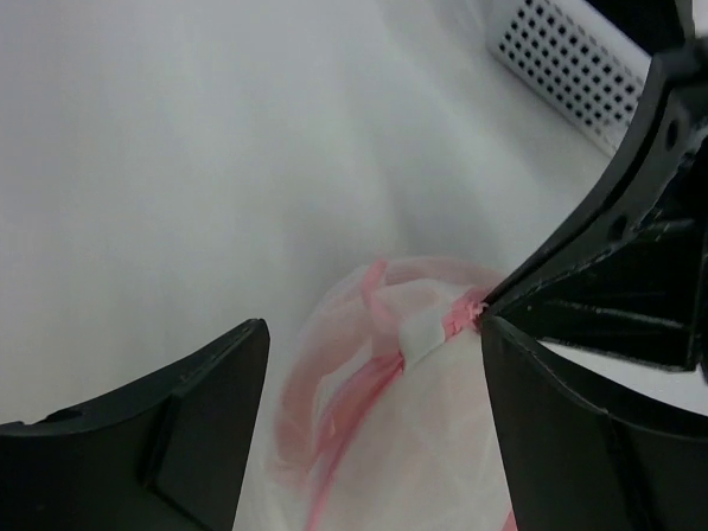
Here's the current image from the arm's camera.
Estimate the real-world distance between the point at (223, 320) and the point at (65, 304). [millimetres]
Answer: 90 millimetres
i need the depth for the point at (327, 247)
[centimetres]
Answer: 31.5 centimetres
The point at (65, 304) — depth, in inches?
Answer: 10.8 inches
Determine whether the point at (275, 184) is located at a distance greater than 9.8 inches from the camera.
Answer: yes
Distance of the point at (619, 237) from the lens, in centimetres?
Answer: 14.6 centimetres
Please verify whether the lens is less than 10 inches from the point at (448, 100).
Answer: no
